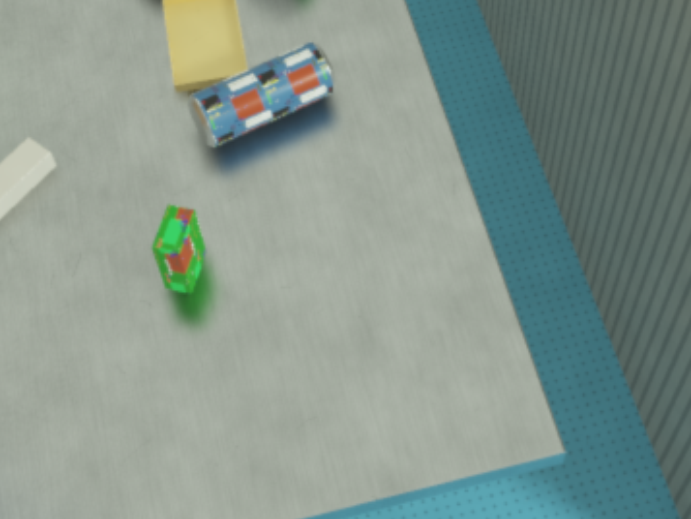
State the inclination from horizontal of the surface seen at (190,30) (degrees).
0
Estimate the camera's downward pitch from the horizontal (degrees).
61
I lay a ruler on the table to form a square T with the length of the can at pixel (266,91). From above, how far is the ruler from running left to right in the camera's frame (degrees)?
66
